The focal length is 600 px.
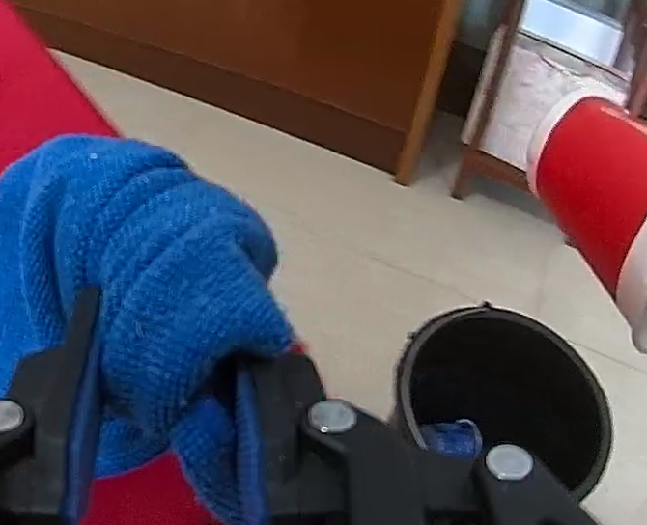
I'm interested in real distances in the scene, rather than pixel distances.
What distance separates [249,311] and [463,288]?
3.196 ft

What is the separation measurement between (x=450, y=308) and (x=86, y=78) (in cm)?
98.0

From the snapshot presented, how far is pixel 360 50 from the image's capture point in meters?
1.091

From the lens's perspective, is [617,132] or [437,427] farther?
[437,427]

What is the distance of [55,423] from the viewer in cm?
7.3

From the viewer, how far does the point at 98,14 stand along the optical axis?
124.1cm

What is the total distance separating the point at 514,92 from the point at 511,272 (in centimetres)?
34.2

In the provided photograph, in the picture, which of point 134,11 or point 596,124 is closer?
point 596,124

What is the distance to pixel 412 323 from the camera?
0.940 m

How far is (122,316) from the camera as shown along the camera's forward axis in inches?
3.62

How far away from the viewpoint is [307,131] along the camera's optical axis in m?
1.250

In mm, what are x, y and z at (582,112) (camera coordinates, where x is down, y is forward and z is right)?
(-45, 183, 91)

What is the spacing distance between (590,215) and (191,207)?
0.128 metres

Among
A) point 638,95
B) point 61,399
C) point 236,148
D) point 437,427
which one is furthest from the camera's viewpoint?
point 236,148

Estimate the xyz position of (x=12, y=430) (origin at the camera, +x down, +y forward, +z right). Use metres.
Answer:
(0.024, 0.068, -0.039)

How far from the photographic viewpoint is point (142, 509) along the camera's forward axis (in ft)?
0.822

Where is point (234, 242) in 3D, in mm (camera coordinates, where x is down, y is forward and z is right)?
(-3, 103, -16)

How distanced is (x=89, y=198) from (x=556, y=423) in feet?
2.094

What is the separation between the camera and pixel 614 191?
0.537ft

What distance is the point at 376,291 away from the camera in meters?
0.976

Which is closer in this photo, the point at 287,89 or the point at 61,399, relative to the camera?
the point at 61,399

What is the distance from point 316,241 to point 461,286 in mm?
272

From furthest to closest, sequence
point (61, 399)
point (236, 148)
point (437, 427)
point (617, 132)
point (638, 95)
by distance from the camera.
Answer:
1. point (236, 148)
2. point (638, 95)
3. point (437, 427)
4. point (617, 132)
5. point (61, 399)
